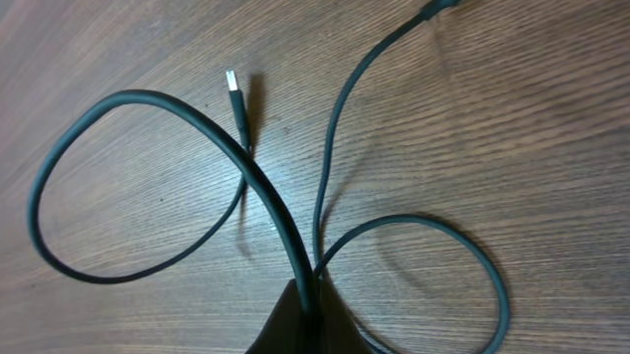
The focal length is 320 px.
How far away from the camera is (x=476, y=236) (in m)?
0.151

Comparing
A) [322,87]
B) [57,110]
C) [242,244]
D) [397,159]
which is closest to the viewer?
[397,159]

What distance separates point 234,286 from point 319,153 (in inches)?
4.55

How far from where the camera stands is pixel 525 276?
0.141m

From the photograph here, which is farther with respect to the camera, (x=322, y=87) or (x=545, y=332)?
(x=322, y=87)

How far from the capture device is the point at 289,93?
20.3 cm

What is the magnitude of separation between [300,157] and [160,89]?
15.3 cm

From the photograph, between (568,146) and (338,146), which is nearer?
(568,146)

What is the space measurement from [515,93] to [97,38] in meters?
0.372

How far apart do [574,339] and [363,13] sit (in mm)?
183

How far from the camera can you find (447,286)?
0.157 metres

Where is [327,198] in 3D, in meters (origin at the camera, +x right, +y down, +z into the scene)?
(0.007, 0.013, 0.190)

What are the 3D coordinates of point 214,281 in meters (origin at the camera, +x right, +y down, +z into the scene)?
(-0.075, 0.078, 0.238)

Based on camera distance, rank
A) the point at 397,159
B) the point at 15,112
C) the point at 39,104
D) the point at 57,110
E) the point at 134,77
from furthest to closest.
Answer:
the point at 15,112 > the point at 39,104 > the point at 57,110 > the point at 134,77 > the point at 397,159

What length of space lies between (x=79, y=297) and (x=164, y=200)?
0.610 ft

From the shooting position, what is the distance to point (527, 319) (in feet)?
0.462

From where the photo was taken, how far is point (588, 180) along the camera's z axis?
0.130 metres

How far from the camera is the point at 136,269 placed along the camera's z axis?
0.946ft

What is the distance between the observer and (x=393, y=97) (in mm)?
170

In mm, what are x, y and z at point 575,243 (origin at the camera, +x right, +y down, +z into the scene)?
(107, 27, 132)

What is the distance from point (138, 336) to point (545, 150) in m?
0.337

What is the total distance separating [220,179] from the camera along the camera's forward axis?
23.5 cm
